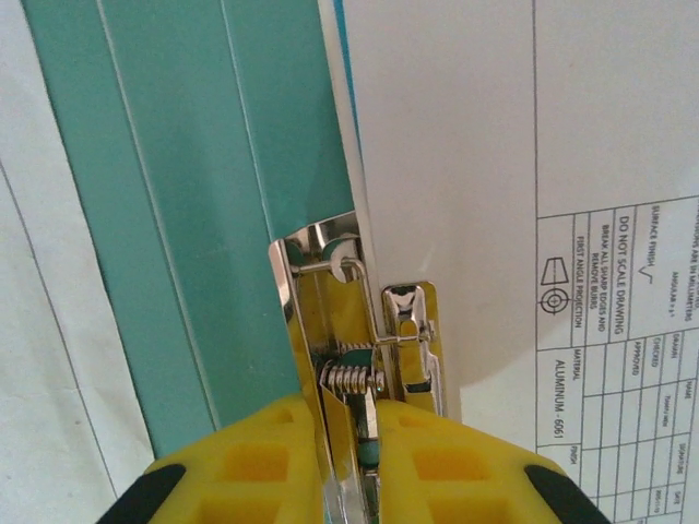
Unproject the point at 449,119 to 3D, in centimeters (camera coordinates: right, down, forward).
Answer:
(1.6, -2.3, 7.0)

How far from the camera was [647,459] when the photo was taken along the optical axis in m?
0.098

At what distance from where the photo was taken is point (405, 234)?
7.6 cm

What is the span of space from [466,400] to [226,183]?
6.4cm

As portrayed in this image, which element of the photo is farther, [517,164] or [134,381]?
[134,381]

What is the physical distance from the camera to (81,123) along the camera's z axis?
0.080 metres

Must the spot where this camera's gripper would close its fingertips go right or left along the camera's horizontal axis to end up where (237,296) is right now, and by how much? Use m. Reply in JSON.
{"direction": "left", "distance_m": 0.023}

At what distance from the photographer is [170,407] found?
0.316 feet

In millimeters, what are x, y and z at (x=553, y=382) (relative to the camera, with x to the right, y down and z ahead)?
(40, 25, 86)

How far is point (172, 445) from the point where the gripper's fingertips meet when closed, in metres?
0.045

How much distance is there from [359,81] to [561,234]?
1.73 inches

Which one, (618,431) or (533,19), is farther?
(618,431)

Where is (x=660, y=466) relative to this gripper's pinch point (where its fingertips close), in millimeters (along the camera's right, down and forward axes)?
(71, 13, 5)

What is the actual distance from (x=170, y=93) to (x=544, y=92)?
0.063m

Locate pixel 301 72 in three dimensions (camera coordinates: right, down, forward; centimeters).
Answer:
(-0.9, -3.1, 7.1)

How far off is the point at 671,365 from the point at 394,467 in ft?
0.223

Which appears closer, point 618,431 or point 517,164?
point 517,164

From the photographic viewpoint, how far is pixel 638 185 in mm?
78

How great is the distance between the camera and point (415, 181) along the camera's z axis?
0.073 m

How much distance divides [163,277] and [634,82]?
9.3 cm

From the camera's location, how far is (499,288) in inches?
3.11

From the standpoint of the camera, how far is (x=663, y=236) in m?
0.082

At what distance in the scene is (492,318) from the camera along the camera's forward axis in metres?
0.081

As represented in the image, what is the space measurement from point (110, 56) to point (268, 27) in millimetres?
29
